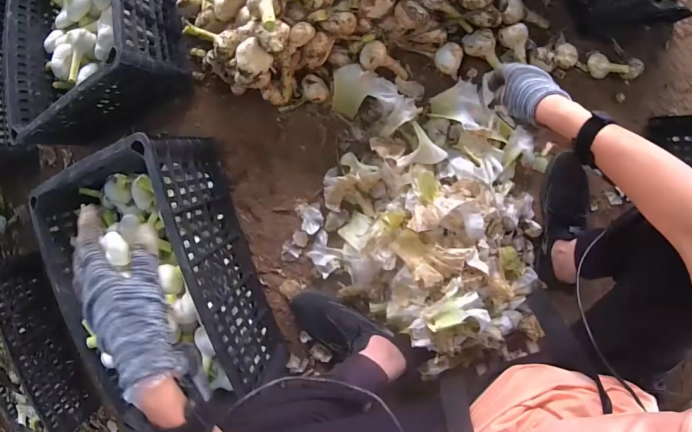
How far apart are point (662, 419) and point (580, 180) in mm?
498

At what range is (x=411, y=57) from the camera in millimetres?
612

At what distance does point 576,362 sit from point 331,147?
0.507 meters

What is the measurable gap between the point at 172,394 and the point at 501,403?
1.107 ft

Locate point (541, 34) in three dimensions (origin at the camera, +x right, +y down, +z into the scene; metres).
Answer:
(0.344, -0.331, 0.585)

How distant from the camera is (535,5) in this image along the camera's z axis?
1.888 feet

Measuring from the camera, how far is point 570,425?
0.840 ft

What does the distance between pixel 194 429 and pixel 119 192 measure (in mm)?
454

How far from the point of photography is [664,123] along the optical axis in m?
0.576

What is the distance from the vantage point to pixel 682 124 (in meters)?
0.508

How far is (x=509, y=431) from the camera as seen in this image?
34.6cm

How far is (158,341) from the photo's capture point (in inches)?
10.36

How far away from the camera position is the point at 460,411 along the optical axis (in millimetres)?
407

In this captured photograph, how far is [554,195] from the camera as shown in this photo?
58.8 cm

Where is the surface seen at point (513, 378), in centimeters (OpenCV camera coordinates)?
(18.7, 19.5, 39.8)

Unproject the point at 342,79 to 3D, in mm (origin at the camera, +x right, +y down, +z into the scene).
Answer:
(-11, -217, 598)
